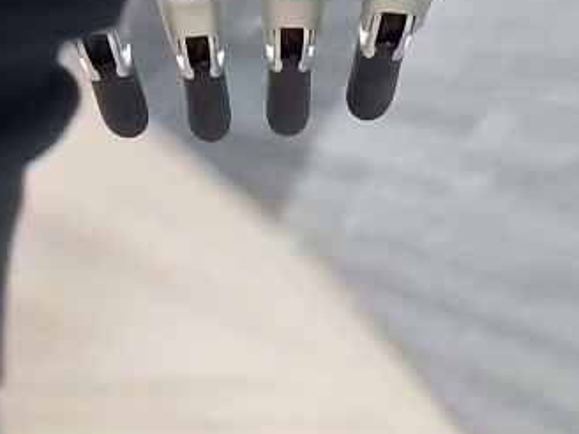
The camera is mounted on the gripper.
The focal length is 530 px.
Guess how far the surface at (39, 233) is from the lens.
=> 18.0 cm
Distance of the surface at (69, 343) from the lens?
=> 17.3 cm
How far does the surface at (493, 397) lie from the point of view of this shot?
=> 72.0 cm
Estimate depth: the surface at (391, 244).
=> 91.0 cm
If I'm looking through this camera, how far away is the surface at (415, 237)?
=> 90.1 cm
The surface at (346, 147) or the surface at (486, 293): which one is nearer the camera?
=> the surface at (486, 293)
How far is the surface at (415, 237) located from the surface at (346, 147)?
=> 26.2 cm
In the actual world, the surface at (391, 244) is how far from the surface at (69, 343)?
=> 77.6 cm
